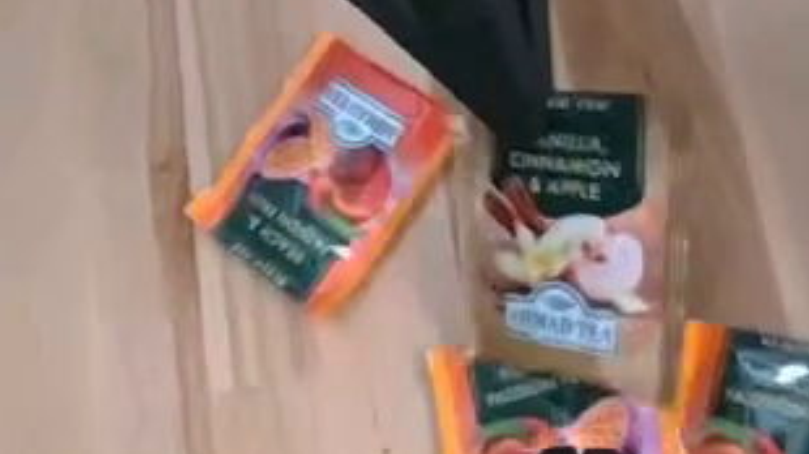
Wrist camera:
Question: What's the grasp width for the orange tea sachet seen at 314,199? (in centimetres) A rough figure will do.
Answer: Roughly 7 cm.

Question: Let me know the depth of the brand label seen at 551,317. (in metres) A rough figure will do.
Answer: Its depth is about 0.24 m.

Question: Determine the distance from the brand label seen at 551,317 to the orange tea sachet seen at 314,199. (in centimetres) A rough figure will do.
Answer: 9 cm

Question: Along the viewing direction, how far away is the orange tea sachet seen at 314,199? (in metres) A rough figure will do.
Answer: I'd estimate 0.27 m.

